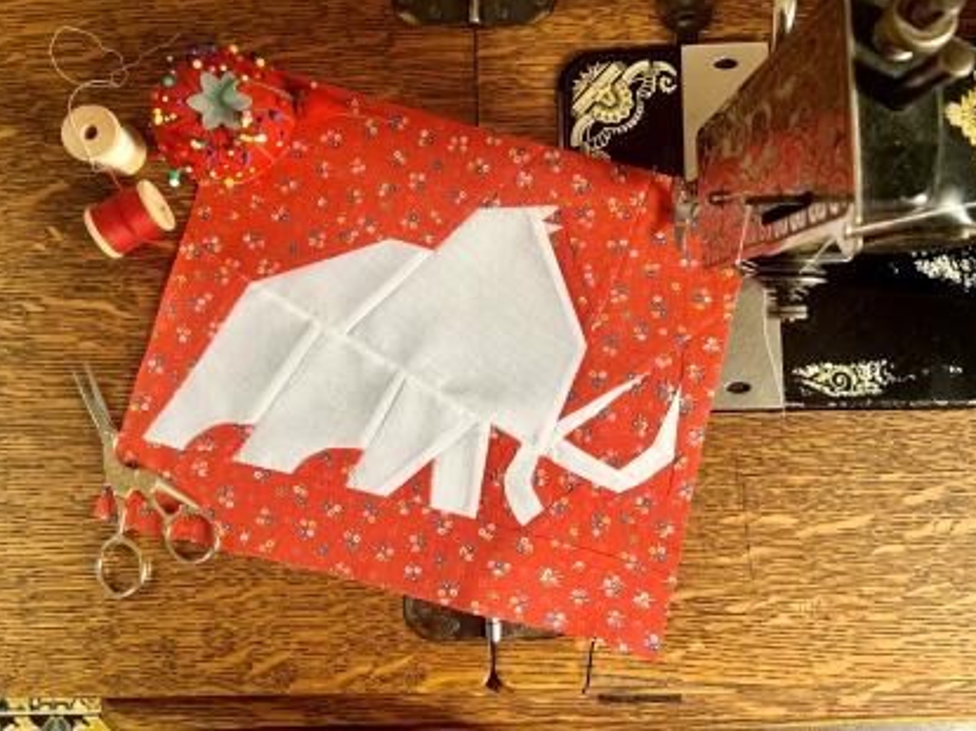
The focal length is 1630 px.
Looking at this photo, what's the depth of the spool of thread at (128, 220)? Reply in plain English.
31 inches or so.
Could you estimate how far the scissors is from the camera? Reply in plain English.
31 inches or so.
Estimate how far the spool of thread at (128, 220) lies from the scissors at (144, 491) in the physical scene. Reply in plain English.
5 inches
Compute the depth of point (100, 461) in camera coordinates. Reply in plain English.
Close to 32 inches.
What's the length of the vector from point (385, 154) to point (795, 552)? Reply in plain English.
My estimate is 11 inches.
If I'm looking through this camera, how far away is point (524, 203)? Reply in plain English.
It's about 32 inches away.
